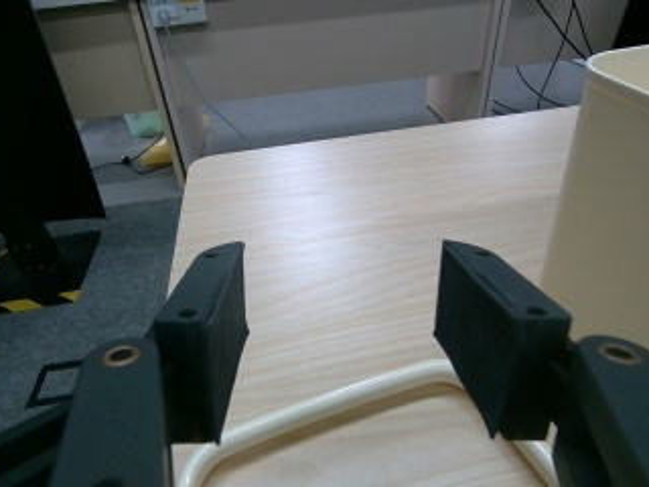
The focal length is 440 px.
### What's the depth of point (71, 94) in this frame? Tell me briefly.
Around 58.5 in.

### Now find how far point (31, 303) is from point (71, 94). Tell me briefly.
Around 29.0 in, point to point.

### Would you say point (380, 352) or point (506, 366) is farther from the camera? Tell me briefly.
I think point (380, 352).

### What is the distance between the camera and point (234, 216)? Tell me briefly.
Roughly 14.9 in from the viewpoint.

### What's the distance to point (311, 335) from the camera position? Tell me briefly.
About 10.5 in.

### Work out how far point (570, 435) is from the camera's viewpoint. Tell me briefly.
It's 2.6 in away.

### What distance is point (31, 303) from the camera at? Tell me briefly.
Around 48.7 in.

